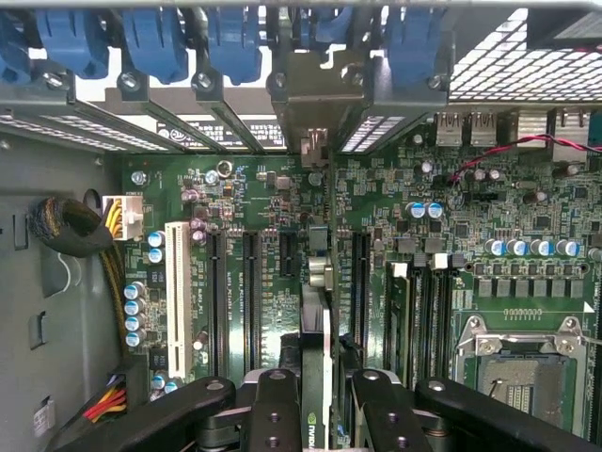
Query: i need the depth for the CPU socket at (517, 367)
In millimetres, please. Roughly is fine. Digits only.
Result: 214
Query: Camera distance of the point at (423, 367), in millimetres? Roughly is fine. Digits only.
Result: 215
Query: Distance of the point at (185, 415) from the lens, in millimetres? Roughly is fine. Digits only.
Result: 87
